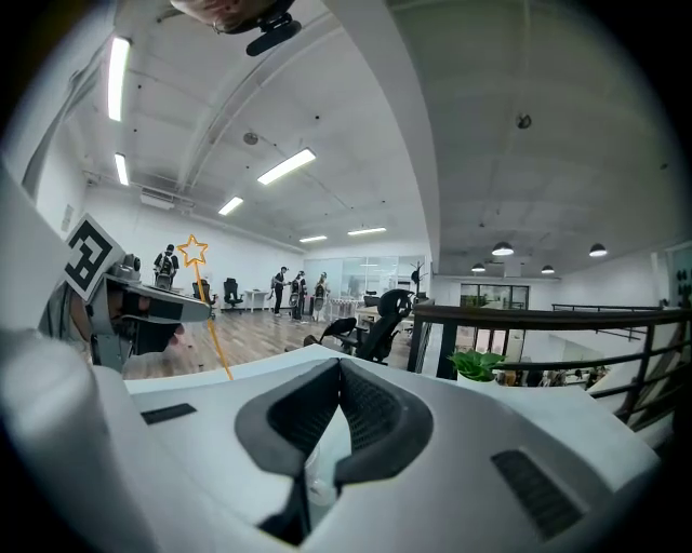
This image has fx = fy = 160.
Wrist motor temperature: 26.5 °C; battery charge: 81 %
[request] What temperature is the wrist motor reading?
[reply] The wrist motor is reading 26.5 °C.
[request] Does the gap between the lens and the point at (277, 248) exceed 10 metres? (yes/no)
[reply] No.
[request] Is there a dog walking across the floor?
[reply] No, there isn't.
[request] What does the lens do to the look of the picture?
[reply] Strong fisheye distortion with dark corners
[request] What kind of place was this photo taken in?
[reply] A large indoor office or workspace
